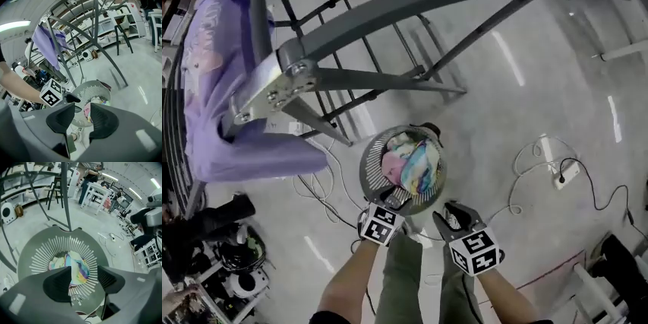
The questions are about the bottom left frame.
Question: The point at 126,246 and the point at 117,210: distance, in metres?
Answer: 4.95

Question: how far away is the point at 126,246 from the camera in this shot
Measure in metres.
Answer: 0.88

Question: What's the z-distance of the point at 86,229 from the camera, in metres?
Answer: 0.75

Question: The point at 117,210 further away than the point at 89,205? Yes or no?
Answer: yes

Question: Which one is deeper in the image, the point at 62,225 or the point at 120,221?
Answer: point at 120,221

